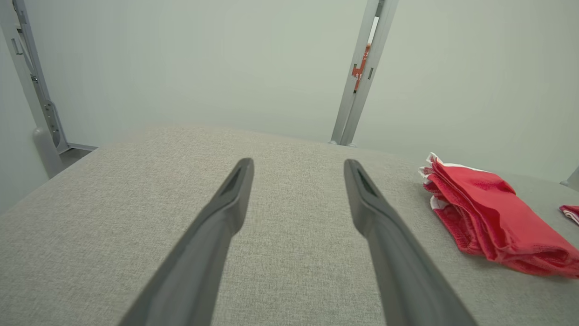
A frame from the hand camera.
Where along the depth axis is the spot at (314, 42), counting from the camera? 640 millimeters.
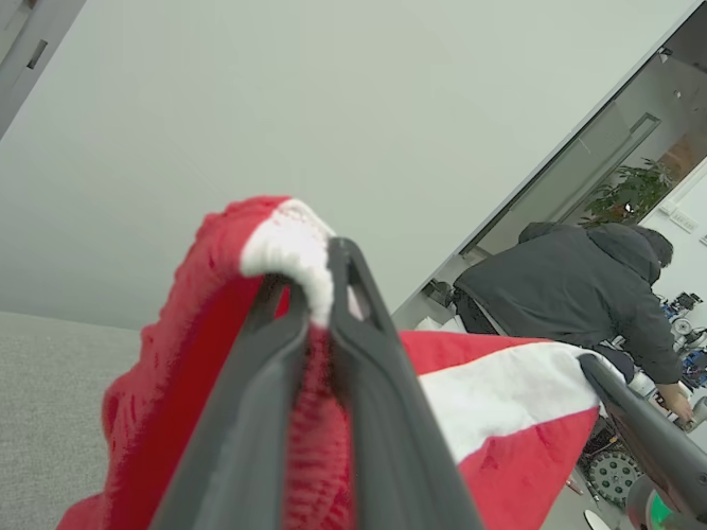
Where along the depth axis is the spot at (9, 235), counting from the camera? 619 millimeters.
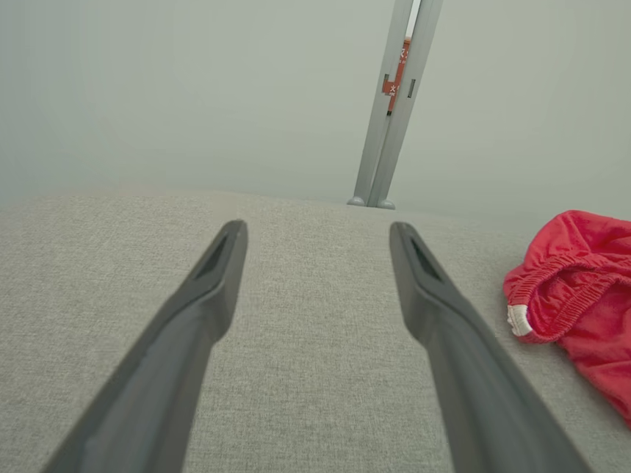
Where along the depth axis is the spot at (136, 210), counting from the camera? 386 millimeters.
